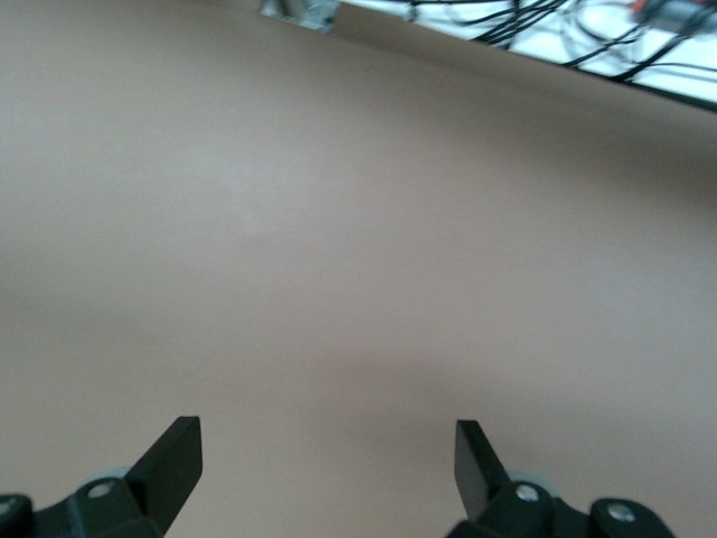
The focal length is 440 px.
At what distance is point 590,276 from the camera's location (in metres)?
0.516

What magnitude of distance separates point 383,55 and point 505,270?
298mm

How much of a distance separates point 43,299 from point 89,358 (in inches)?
3.60

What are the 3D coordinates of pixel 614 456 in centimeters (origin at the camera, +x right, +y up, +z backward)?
(30.3, -22.3, -51.4)

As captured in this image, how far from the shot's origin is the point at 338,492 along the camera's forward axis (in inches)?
20.54

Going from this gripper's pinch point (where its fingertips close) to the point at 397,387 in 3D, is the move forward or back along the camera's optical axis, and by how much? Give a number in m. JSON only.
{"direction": "forward", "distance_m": 0.357}

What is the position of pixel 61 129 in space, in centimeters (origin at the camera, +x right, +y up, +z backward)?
(-36.9, 17.4, -52.7)

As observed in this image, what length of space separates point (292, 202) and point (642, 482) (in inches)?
21.10

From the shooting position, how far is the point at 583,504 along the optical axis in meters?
0.513

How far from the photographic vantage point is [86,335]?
52.7 cm

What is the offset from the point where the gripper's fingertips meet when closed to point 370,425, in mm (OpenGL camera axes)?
(21, -126, -357)

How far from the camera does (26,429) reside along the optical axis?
52.8cm

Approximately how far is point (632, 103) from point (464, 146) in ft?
0.685

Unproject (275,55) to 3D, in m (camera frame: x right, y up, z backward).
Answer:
(-0.105, 0.261, -0.523)

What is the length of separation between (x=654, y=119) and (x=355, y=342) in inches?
17.64

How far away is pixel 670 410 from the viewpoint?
20.18 inches

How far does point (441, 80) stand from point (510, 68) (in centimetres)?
8.3

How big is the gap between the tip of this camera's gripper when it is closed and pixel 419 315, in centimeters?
36.5

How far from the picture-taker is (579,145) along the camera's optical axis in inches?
20.35

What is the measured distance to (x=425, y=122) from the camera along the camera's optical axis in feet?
1.706

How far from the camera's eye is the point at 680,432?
0.512 metres

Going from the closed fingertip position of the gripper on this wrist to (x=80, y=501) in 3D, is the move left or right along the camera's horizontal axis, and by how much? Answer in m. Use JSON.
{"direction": "left", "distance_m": 0.055}
